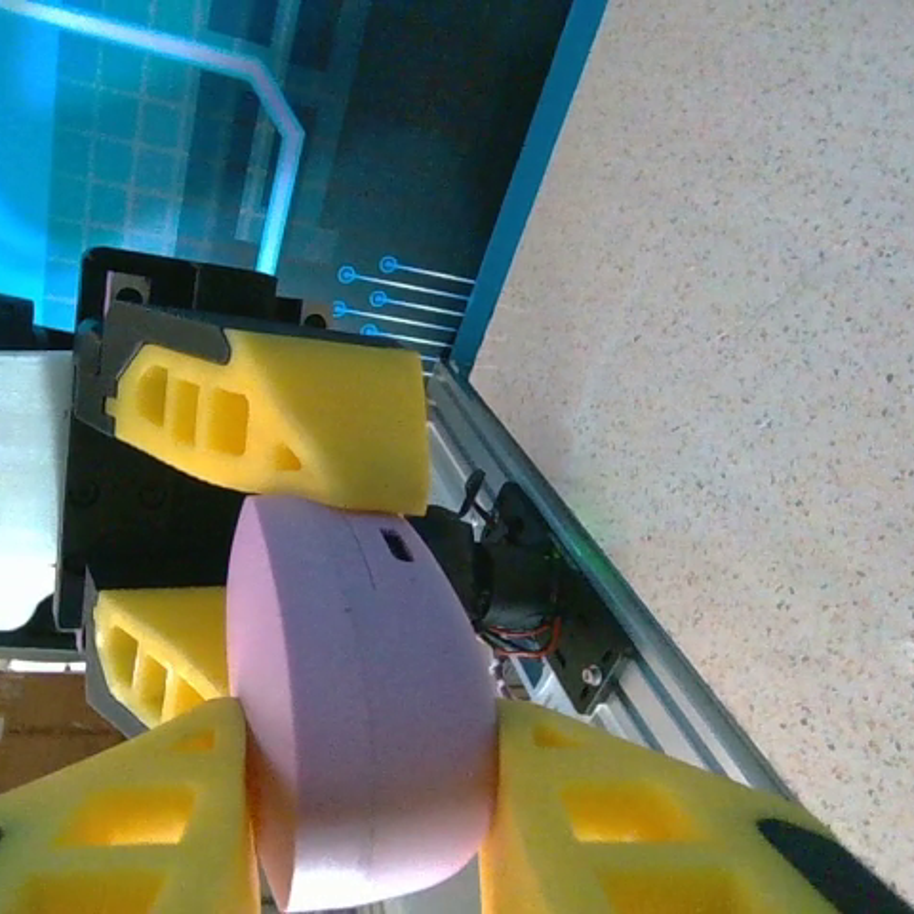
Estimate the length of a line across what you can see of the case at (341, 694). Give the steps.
Real size ≈ 2.8 cm
Opposite edges: (244, 712), (487, 669)
Apparent size = sqrt((487 - 244)^2 + (712 - 669)^2) = 247 px
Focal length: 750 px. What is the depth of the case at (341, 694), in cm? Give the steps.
Depth = focal length * real size / apparent size = 750 * 2.8 / 247 = 8.5 cm
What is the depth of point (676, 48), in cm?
50.6
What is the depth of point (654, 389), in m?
0.494
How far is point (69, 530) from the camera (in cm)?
16.3
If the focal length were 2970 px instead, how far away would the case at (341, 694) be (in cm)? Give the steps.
Depth = focal length * real size / apparent size = 2970 * 2.8 / 247 = 33.7 cm
